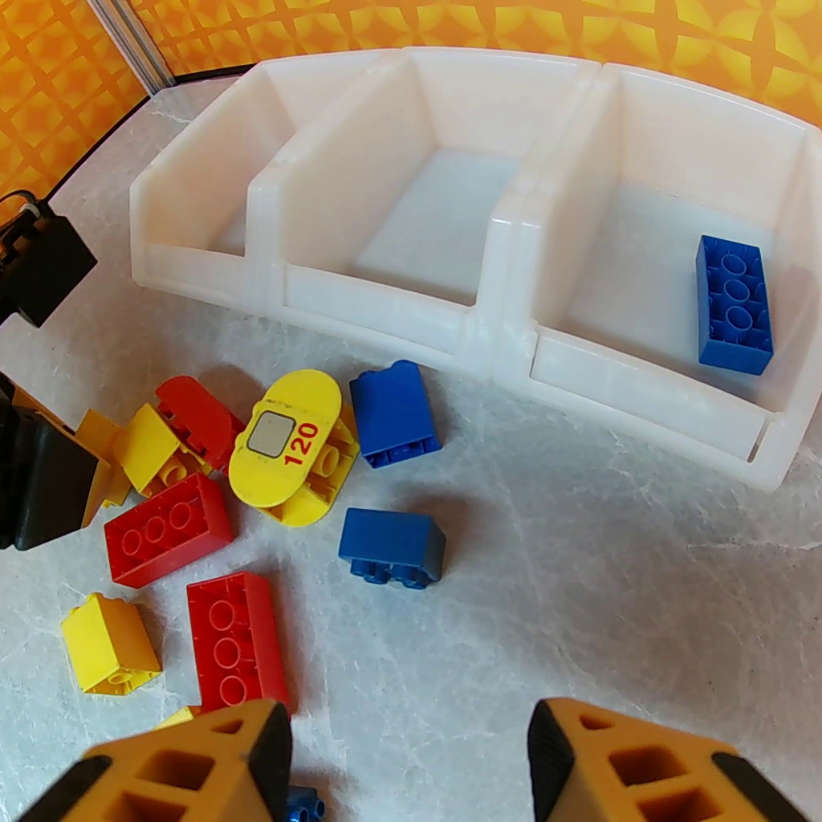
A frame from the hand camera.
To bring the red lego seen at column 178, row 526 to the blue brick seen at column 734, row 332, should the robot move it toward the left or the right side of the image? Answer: Right
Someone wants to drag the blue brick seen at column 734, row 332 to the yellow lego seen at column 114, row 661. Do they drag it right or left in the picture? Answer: Left
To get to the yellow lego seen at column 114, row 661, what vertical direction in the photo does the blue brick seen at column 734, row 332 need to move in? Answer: Down
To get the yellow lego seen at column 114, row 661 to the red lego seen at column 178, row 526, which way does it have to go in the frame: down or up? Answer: Up
